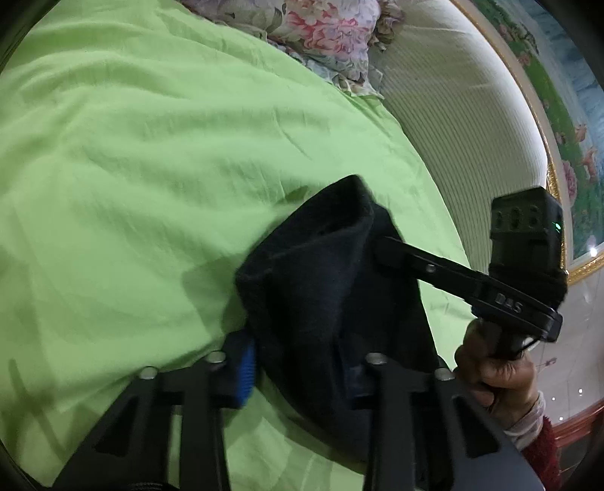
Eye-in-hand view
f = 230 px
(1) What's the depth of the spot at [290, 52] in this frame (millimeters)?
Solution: That's 297 mm.
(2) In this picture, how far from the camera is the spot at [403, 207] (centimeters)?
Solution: Somewhere near 34.3 cm.
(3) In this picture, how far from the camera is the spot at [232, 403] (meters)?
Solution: Estimated at 0.066 m.
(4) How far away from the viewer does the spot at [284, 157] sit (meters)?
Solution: Close to 0.187 m.
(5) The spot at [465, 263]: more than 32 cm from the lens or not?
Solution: yes
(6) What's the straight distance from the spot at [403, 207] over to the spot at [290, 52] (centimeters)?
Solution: Roughly 33.7 cm in a straight line.
